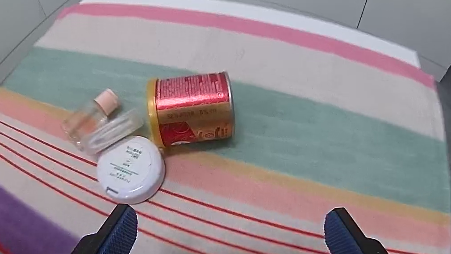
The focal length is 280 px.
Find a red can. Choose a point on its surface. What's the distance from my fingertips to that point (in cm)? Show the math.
Where the fingertips would meet: pixel (230, 210), depth: about 12.9 cm
Red can: pixel (191, 108), depth: about 19.5 cm
Ahead = object depth - fingertip depth = 19.5 - 12.9 = 6.6 cm
Right of the fingertips: about -2.7 cm
Down from the fingertips: about -5.5 cm
Straight-line distance = sqrt(ahead^2 + right^2 + down^2) = sqrt(6.6^2 + (-2.7)^2 + (-5.5)^2) = 9.0 cm
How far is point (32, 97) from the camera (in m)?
0.270
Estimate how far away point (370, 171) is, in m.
0.220
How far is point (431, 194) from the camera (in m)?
0.204
